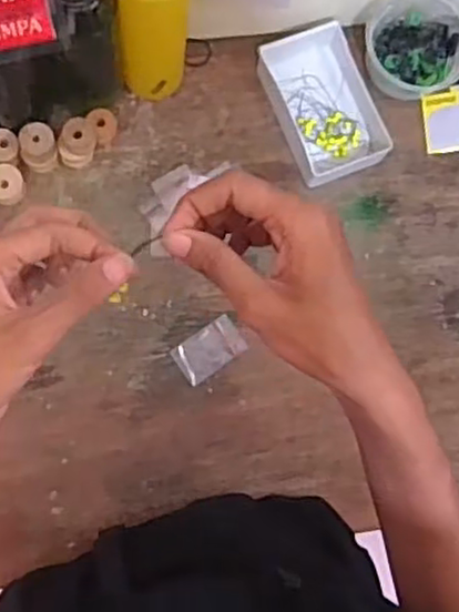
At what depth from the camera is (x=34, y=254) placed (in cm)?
39.3

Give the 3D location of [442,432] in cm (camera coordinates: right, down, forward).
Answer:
(20.4, 12.3, 73.4)

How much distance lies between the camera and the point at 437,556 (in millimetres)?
399

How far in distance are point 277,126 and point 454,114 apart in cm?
17.4

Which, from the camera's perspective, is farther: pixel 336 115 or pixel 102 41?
pixel 336 115

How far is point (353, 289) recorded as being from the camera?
37.9 cm

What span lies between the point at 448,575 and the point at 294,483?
312mm

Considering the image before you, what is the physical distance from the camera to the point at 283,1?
67.4cm

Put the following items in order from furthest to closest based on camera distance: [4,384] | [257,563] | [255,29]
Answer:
[255,29] > [257,563] > [4,384]

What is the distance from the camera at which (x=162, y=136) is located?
0.751 meters

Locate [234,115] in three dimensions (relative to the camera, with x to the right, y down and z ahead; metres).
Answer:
(0.004, -0.185, 0.762)

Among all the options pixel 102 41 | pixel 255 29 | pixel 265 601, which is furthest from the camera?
pixel 255 29

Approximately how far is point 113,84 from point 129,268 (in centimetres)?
36.5

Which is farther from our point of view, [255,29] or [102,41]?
[255,29]

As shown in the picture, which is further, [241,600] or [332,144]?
[332,144]

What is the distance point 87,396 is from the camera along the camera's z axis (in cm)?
69.1

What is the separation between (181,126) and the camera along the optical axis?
2.480 ft

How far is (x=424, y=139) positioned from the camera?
0.775m

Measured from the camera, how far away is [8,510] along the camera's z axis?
0.680 m

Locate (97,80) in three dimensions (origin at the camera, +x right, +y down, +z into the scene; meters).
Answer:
(-0.115, -0.194, 0.673)

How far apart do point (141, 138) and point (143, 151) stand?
0.043 feet

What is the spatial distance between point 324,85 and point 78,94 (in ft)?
0.806

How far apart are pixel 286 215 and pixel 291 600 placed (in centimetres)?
23.3
